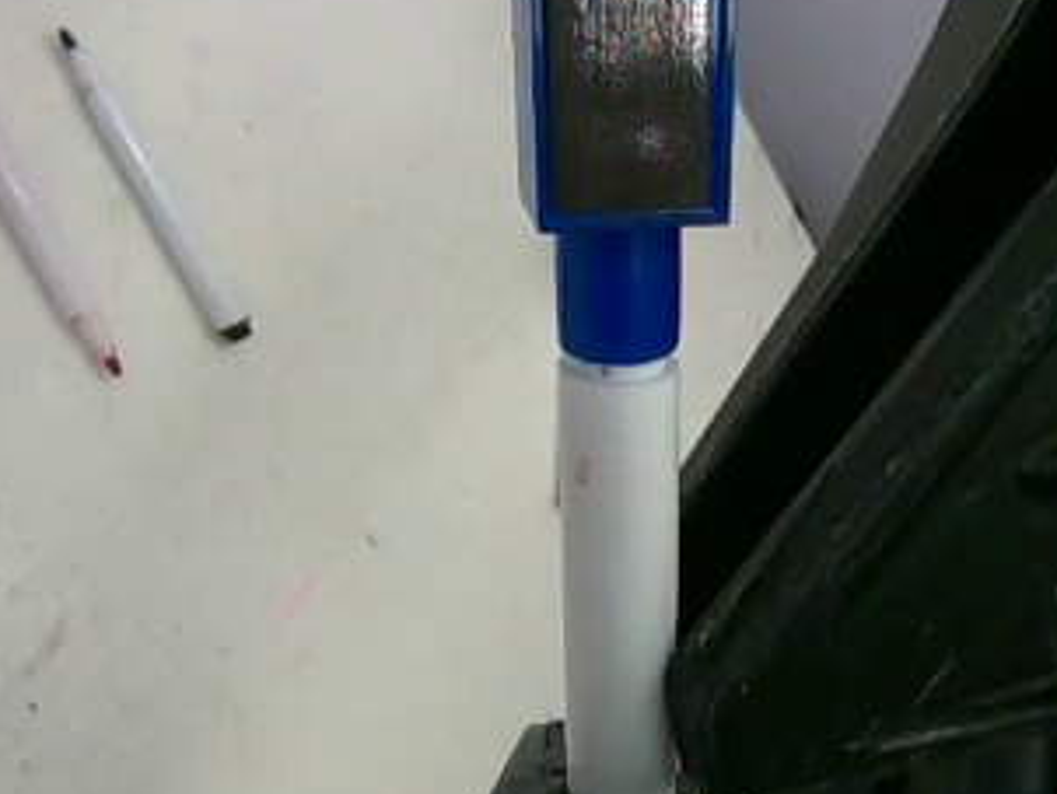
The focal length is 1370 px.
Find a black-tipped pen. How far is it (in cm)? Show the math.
Pixel: (155, 183)
Opposite edges: (60, 29), (240, 342)
Apparent span = sqrt((240 - 60)**2 + (342 - 29)**2) = 361 px
Actual span ~ 8.8 cm
Depth = focal length * actual span / apparent span = 1370 * 8.8 / 361 = 33.4 cm
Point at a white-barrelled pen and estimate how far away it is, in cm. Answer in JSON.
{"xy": [617, 543], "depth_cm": 10.4}
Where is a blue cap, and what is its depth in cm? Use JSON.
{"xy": [628, 36], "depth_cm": 8.7}
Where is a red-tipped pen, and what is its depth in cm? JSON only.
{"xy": [15, 194], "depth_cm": 32.4}
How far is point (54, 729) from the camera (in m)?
0.319
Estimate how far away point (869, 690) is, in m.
0.110
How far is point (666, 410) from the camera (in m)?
0.102
